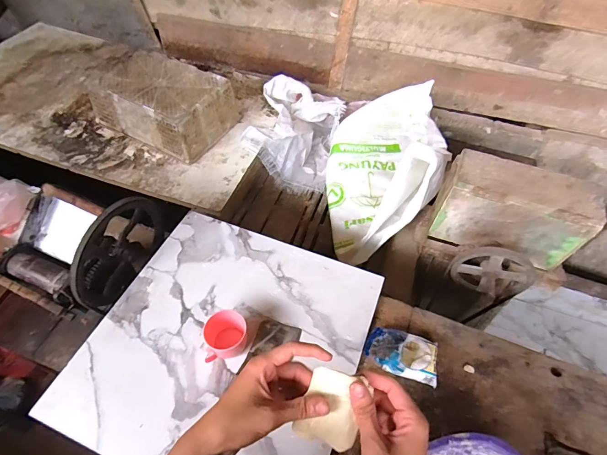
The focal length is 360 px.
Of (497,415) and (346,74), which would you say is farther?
(346,74)

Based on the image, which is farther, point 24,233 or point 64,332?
point 64,332

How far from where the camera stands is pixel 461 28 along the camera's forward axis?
135.0 cm

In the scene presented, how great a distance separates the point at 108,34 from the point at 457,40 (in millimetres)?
1572

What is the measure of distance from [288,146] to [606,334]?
1.639 m

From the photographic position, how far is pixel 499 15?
1.285 meters

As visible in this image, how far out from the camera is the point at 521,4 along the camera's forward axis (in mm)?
1243

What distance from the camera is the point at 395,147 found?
1356 mm

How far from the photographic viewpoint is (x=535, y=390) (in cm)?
67.0

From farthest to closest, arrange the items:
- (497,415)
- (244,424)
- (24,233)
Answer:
1. (24,233)
2. (497,415)
3. (244,424)

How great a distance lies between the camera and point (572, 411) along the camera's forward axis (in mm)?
671

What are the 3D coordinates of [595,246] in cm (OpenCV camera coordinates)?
(138.0, 9.2, 171.7)

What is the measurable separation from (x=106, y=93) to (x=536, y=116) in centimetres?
169.9

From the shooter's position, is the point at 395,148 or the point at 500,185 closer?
the point at 500,185

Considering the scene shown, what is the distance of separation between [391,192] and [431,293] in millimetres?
360

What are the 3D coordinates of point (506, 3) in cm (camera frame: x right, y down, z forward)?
(70.0, -77.2, 125.1)

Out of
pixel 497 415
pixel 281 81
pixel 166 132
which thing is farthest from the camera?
pixel 281 81

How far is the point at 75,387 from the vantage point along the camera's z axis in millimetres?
641

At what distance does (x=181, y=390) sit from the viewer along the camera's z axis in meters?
0.647

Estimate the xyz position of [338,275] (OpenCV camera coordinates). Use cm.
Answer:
(7.6, 10.6, 79.7)

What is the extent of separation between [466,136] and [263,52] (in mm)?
980

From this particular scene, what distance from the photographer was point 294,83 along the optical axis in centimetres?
145.8

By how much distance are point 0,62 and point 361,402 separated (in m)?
2.066
